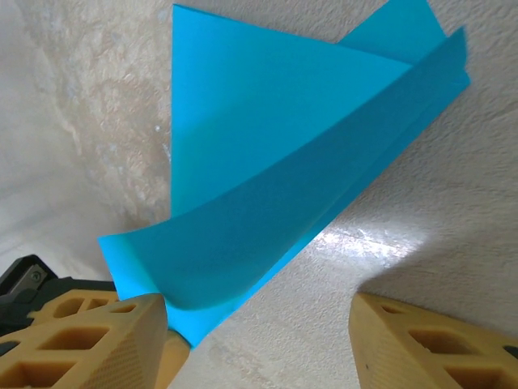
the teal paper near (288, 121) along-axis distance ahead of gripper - 9 mm
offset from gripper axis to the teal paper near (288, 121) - Right 7 mm, up 53 mm
